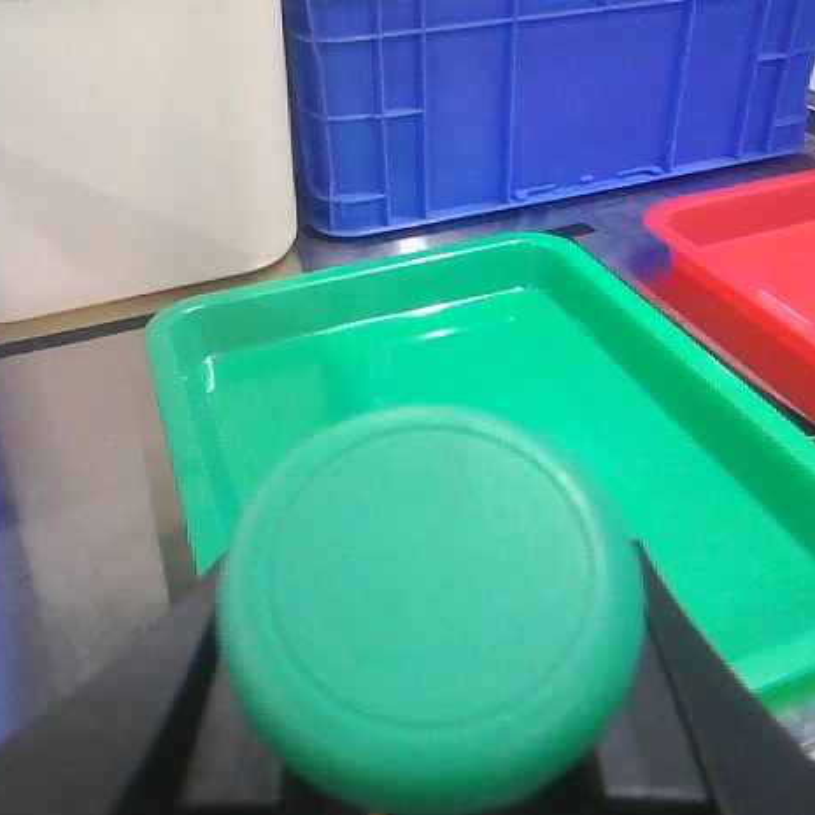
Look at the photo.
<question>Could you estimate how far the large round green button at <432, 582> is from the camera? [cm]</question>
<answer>7.8</answer>
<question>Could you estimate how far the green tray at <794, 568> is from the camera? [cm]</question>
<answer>35.9</answer>
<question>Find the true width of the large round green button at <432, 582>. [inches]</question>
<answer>1.5</answer>
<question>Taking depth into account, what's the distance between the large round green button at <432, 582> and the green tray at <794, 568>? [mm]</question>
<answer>324</answer>
